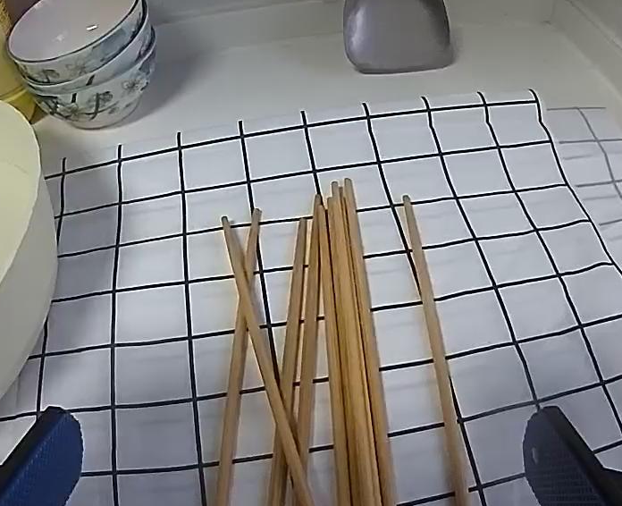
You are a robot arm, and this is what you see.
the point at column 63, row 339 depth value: 314 mm.
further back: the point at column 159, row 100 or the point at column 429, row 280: The point at column 159, row 100.
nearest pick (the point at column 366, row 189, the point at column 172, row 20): The point at column 366, row 189.
